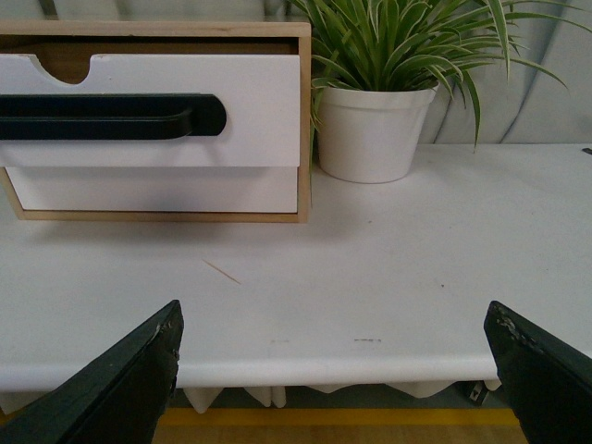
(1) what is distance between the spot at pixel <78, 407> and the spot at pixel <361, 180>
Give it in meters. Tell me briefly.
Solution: The spot at pixel <78, 407> and the spot at pixel <361, 180> are 0.502 meters apart.
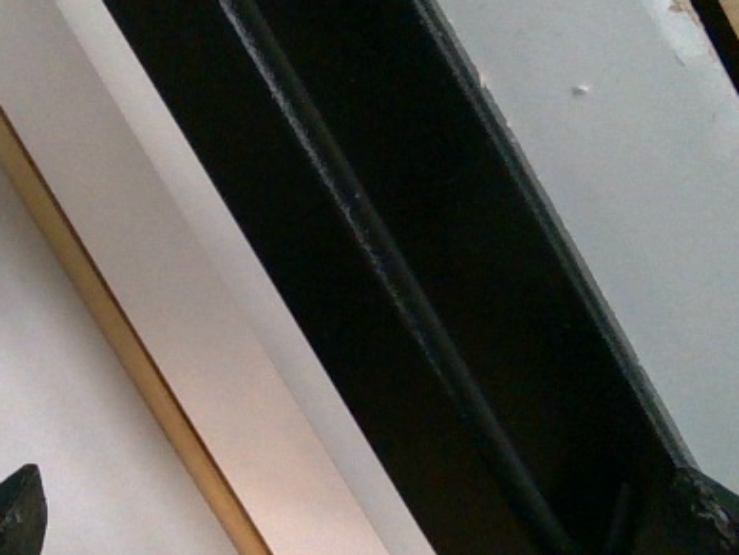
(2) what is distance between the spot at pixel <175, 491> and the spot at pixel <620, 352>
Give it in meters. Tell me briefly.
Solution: The spot at pixel <175, 491> and the spot at pixel <620, 352> are 0.193 meters apart.
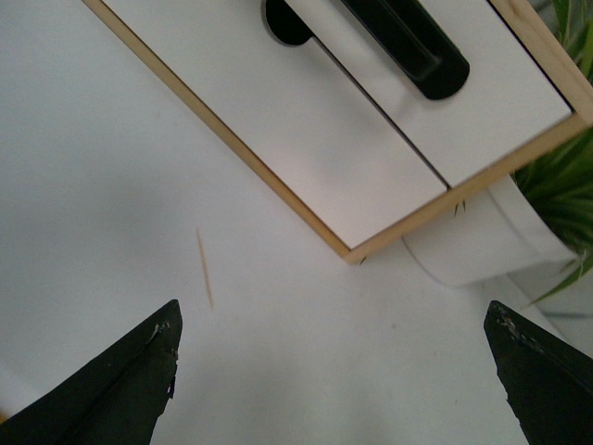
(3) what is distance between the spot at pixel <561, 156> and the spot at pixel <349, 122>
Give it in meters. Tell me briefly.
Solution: The spot at pixel <561, 156> and the spot at pixel <349, 122> are 0.214 meters apart.
